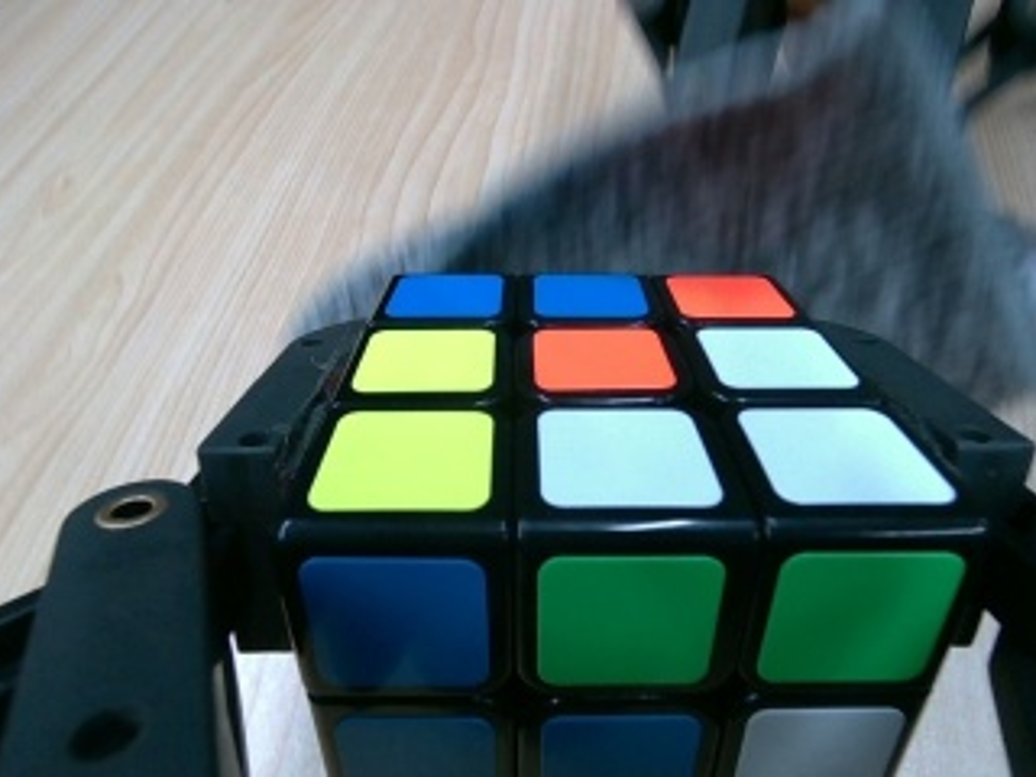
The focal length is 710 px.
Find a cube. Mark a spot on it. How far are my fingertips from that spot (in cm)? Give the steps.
Where the fingertips would meet: pixel (597, 401), depth ≈ 11.2 cm
Cube: pixel (610, 471), depth ≈ 6.8 cm
Ahead = object depth − fingertip depth = 6.8 − 11.2 = -4.4 cm
Right of the fingertips ≈ -0.3 cm
Down from the fingertips ≈ 0.6 cm
Total distance = √(ahead² + right² + down²) = √((-4.4)² + (-0.3)² + 0.6²) = 4.5 cm
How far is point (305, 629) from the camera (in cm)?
6.7
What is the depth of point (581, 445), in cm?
7.2
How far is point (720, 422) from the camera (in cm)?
7.4
